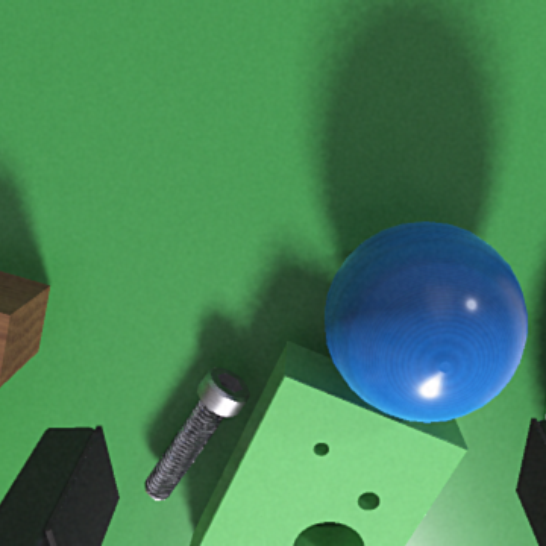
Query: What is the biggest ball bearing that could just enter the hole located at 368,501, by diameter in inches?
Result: 0.3
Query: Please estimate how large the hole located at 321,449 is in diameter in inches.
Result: 0.2
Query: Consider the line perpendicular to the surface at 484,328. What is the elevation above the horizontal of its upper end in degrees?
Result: 64
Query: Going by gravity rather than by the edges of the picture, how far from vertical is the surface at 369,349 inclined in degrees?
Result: 53
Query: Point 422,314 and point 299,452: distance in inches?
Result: 3.2
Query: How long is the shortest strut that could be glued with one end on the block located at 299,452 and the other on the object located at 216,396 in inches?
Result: 0.2
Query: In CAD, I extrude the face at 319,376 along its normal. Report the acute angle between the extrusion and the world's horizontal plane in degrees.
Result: 0
